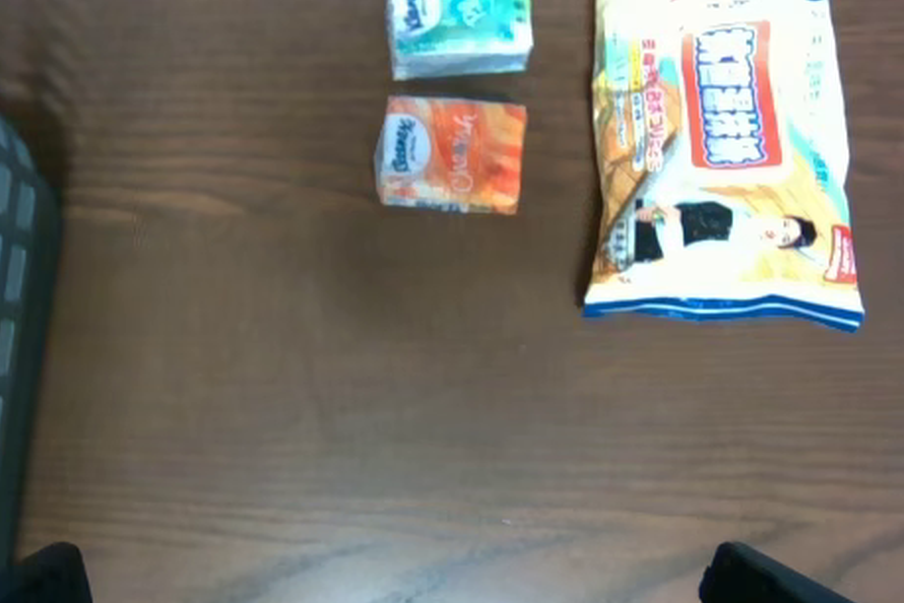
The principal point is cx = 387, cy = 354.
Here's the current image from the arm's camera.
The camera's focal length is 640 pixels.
What is the position of the red label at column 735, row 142 expressed in the camera frame? Axes: x right, y down, z forward. Answer in cm. (16.9, -10.3, 31.0)
